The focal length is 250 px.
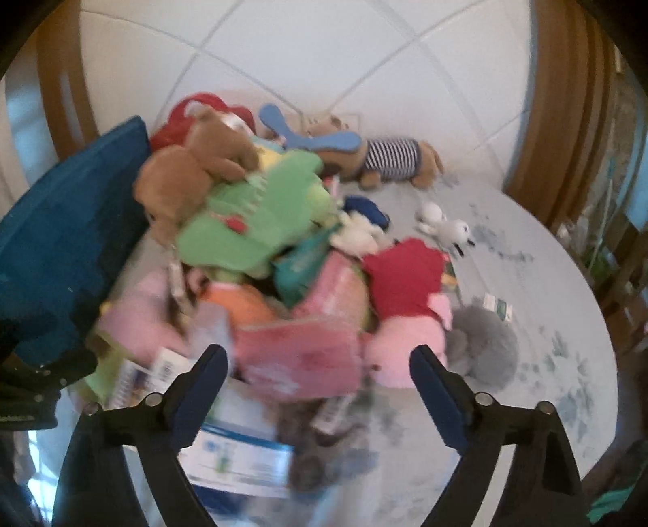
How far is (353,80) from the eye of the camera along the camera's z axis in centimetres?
52.5

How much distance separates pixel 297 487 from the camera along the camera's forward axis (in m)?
0.21

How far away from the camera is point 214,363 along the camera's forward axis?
0.305ft

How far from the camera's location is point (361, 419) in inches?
10.64

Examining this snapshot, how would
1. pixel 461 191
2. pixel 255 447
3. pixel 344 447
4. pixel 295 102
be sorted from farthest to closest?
1. pixel 461 191
2. pixel 295 102
3. pixel 344 447
4. pixel 255 447

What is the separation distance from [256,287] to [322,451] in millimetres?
243

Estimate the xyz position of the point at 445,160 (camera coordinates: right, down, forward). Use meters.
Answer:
(0.425, -0.393, 0.700)

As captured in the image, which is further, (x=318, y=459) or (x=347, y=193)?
(x=347, y=193)

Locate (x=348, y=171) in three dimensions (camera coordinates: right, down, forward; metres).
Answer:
(0.071, -0.262, 0.578)

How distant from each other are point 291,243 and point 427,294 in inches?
7.02

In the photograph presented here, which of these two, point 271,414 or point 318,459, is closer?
point 318,459

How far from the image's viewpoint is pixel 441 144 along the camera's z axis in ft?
2.16

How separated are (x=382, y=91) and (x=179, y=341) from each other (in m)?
0.75

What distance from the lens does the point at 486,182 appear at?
2.461 ft

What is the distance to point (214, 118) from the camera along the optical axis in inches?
10.14

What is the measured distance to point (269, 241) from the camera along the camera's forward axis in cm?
27.4

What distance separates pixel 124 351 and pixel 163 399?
0.797 feet

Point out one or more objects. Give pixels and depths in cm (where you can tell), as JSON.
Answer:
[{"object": "red dress", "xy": [405, 276], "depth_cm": 28.8}, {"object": "round white table", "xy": [547, 308]}, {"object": "pink box", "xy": [300, 357], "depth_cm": 21.7}, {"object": "small white toy", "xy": [446, 227], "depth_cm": 44.6}, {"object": "striped dog plush", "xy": [389, 156], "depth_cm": 57.2}, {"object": "grey plush", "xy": [486, 349], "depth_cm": 25.3}]
